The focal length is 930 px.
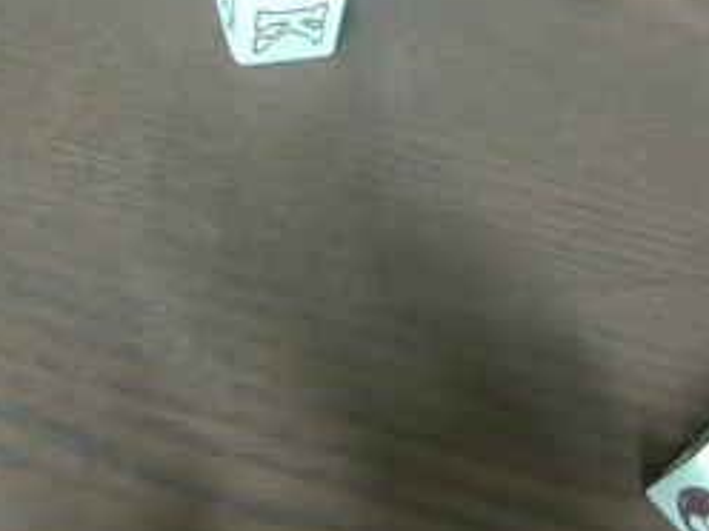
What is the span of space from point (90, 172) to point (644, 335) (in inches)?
5.74

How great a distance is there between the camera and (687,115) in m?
0.28

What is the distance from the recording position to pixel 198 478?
202 millimetres

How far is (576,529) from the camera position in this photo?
0.686 ft

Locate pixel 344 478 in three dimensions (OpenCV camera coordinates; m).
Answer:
(-0.002, 0.046, 0.207)

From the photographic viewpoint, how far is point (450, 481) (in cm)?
21.0

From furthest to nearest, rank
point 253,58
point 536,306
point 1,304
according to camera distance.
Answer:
point 253,58 → point 536,306 → point 1,304

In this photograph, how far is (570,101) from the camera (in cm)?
27.2

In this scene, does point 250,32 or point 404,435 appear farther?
point 250,32

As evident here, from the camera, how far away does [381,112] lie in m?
0.26

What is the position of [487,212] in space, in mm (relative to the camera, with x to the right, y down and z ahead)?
(35, -14, 248)

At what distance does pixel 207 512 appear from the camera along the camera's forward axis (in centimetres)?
19.9

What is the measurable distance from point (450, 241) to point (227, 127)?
0.219ft

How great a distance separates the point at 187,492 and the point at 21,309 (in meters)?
0.06

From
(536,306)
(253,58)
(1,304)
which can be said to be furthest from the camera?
(253,58)

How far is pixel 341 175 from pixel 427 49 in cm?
5.5

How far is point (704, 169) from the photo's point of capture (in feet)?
0.88

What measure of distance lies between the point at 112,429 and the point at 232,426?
2.6 cm

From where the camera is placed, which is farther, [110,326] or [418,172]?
[418,172]

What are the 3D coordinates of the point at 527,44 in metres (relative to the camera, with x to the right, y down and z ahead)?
(0.053, -0.068, 0.281)

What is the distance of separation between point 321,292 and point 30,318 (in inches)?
2.66

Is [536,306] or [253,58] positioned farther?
[253,58]

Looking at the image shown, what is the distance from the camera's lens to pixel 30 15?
25.5cm
